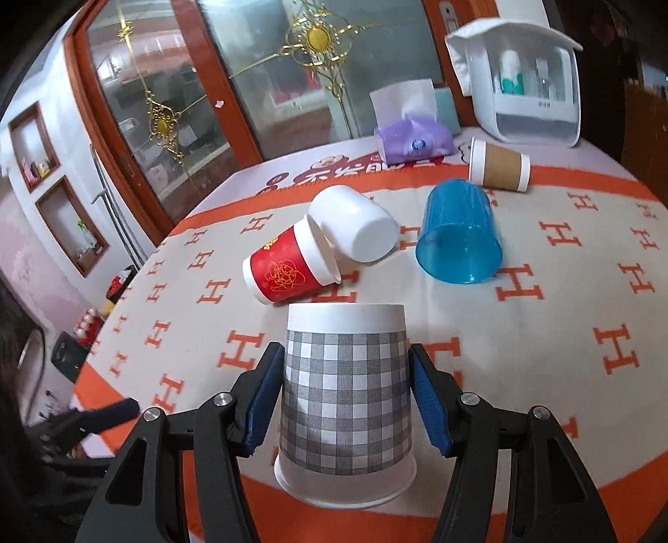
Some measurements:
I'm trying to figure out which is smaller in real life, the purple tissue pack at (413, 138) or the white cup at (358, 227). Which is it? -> The white cup.
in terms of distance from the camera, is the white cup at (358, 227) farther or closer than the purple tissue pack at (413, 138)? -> Closer.
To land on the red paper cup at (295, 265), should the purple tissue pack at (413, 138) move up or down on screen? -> Down.
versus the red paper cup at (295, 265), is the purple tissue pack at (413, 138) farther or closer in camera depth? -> Farther.
